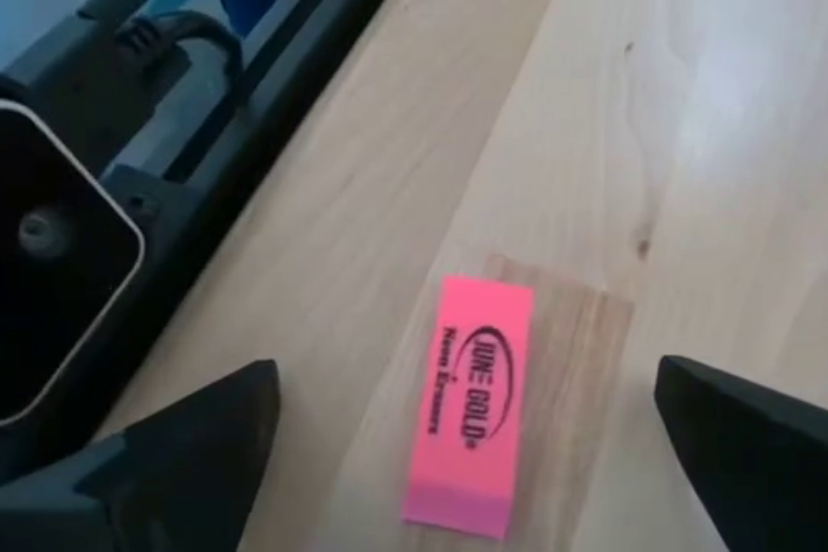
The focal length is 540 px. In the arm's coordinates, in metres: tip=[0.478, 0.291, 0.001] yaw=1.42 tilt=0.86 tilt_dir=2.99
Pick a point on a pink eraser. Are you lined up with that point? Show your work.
Pink eraser: at (472, 403)
Where the gripper would land, going straight down: (475, 385)
Gap right in the image ≈ -0.001 m
Gap up in the image ≈ -0.005 m
Image right, in the arm's axes = (cos(yaw), sin(yaw)) = (cos(1.42), sin(1.42)) = (0.150, 0.989)
Image up, in the arm's axes = (-sin(yaw), cos(yaw)) = (-0.989, 0.150)
Move = gap right * image right + gap up * image up = -0.001 * (0.150, 0.989) + (-0.005) * (-0.989, 0.150) = (0.005, -0.002) m
Goal = tip + move = (0.478, 0.291) + (0.005, -0.002) = (0.483, 0.289) m
Length of the move = sqrt(0.005^2 + (-0.002)^2) = 0.005 m
Lined up (within 0.02 m)? 0.005 < 0.02, so yes
